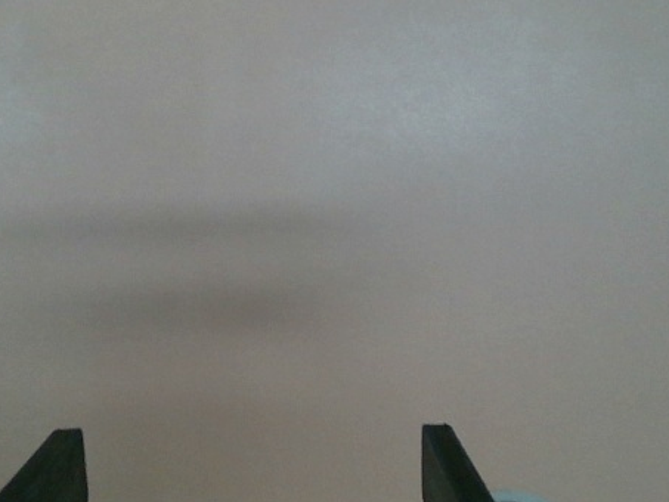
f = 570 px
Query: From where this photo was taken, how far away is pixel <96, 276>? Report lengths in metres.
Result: It's roughly 0.64 m from the lens.
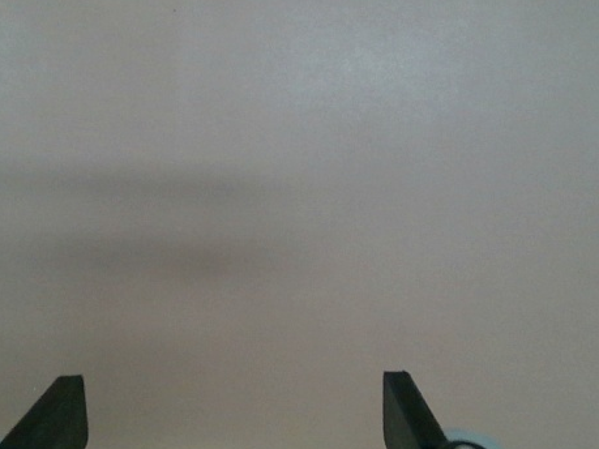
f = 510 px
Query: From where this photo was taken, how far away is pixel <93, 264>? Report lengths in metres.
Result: It's roughly 0.64 m from the lens.
